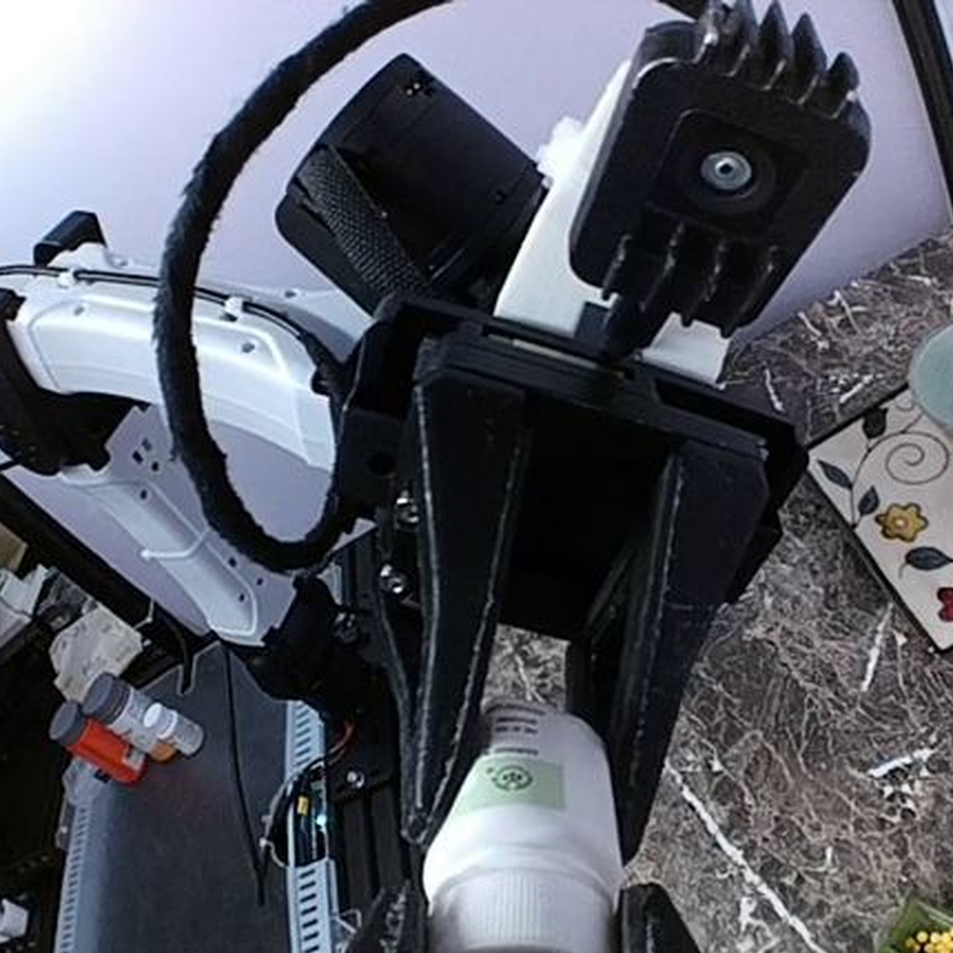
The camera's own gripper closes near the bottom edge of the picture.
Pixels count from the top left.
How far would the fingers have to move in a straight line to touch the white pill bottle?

1 cm.

